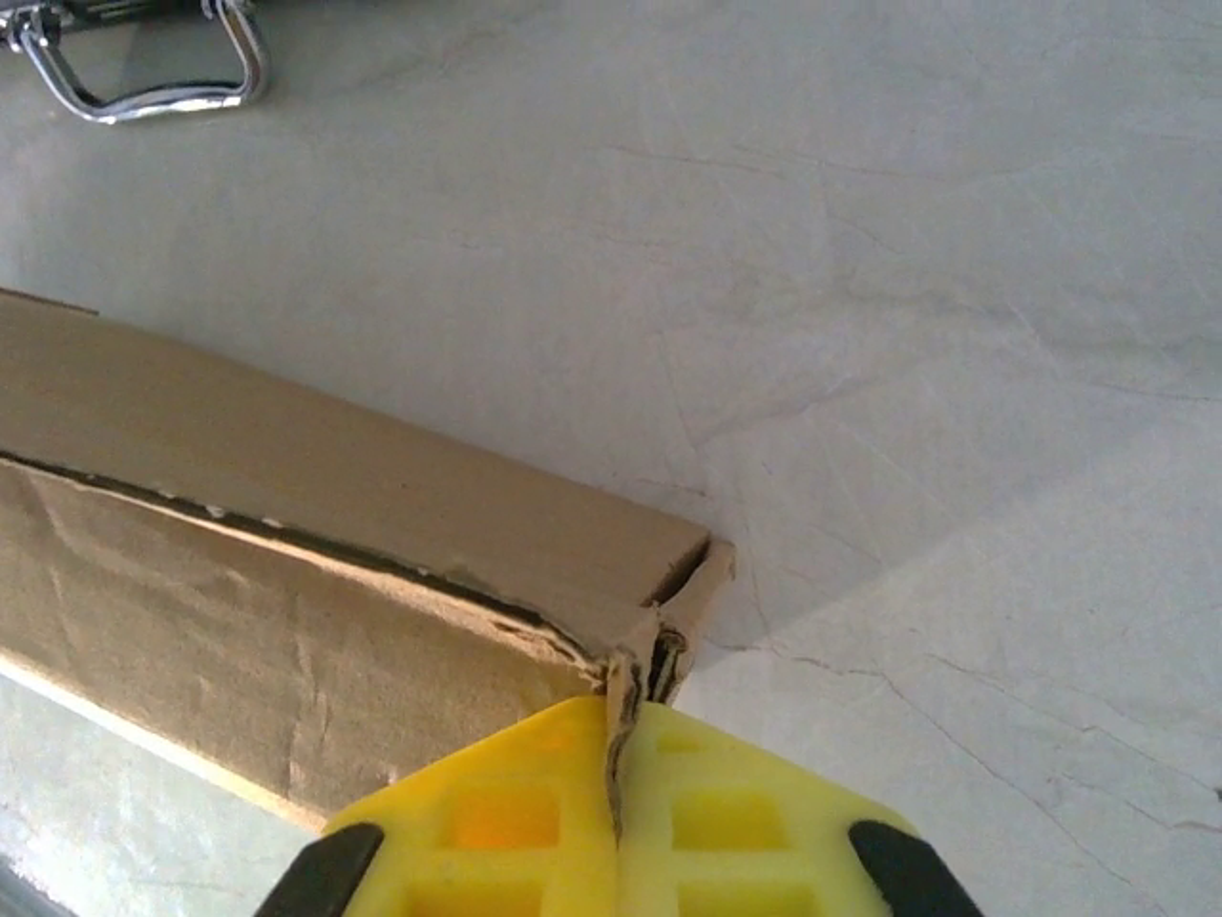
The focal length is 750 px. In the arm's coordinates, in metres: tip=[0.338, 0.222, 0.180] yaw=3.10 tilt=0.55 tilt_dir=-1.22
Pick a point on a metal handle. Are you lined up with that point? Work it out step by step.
Metal handle: pixel (176, 96)
Going straight down, the gripper lands at: (723, 587)
Offset right in the image ≈ -0.218 m
Offset up in the image ≈ 0.197 m
Image right, in the arm's axes = (cos(yaw), sin(yaw)) = (cos(3.10), sin(3.10)) = (-0.999, 0.042)
Image up, in the arm's axes = (-sin(yaw), cos(yaw)) = (-0.042, -0.999)
Move = offset right * image right + offset up * image up = -0.218 * (-0.999, 0.042) + 0.197 * (-0.042, -0.999) = (0.210, -0.206) m
New position = tip + move = (0.338, 0.222) + (0.210, -0.206) = (0.548, 0.016) m
Length of the move = sqrt(0.210^2 + (-0.206)^2) = 0.294 m
Lined up (within 0.02 m)? 0.294 >= 0.02, so no
